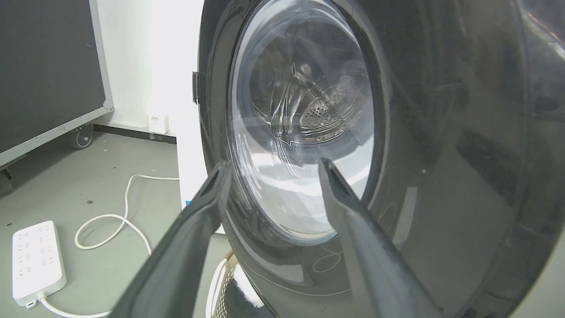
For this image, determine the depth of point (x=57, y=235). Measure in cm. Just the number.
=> 58.5
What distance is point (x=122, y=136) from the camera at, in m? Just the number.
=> 1.134
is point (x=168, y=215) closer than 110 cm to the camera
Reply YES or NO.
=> YES
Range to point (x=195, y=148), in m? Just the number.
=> 0.515
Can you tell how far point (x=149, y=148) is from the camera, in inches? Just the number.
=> 42.1
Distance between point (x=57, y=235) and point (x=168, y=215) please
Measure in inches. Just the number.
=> 11.8
